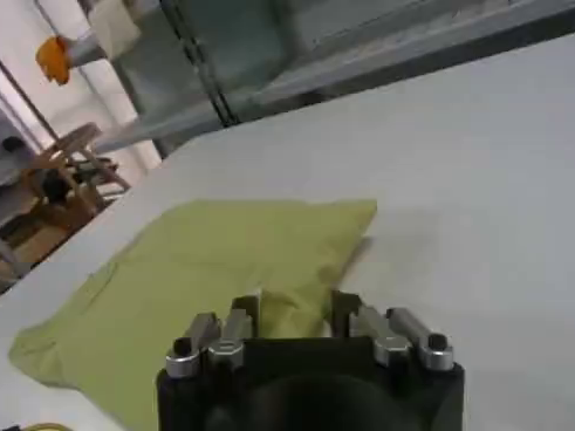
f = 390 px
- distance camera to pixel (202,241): 35.7 cm
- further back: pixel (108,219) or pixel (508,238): Pixel (108,219)
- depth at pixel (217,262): 31.4 cm
